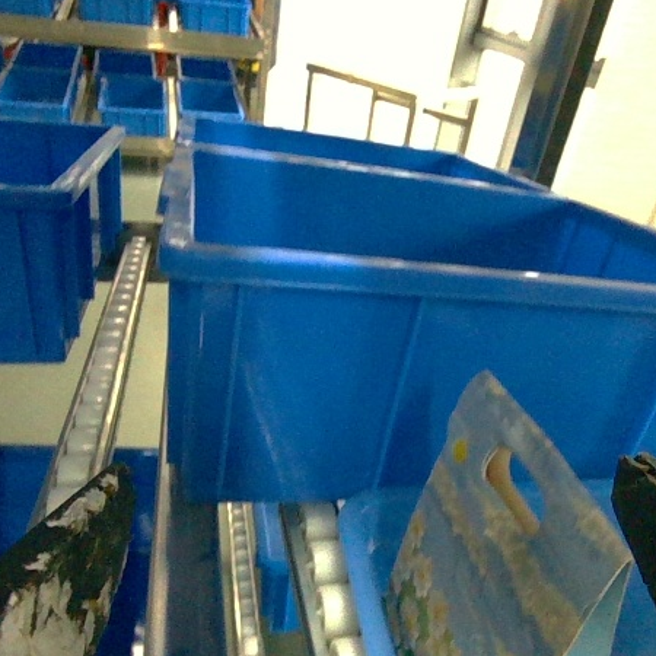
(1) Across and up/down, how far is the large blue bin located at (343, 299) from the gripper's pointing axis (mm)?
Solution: Left by 1 mm, down by 64 mm
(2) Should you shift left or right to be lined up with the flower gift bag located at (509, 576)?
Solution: Right
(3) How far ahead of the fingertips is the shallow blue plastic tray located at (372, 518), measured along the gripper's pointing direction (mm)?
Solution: Around 189 mm
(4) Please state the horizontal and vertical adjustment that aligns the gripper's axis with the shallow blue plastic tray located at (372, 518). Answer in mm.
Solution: Right by 18 mm, down by 211 mm
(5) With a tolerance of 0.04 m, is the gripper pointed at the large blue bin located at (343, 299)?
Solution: No
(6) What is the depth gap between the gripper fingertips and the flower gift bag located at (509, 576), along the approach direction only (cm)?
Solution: Around 7.5 cm
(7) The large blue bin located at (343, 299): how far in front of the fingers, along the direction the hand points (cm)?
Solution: Around 20.2 cm
